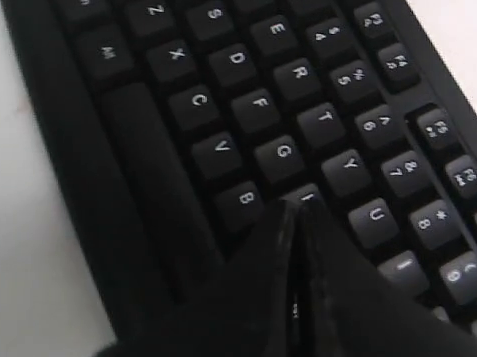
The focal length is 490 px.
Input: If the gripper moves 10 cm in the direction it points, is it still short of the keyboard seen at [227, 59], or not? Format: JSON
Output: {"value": false}
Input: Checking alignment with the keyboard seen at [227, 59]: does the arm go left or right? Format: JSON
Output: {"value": "left"}
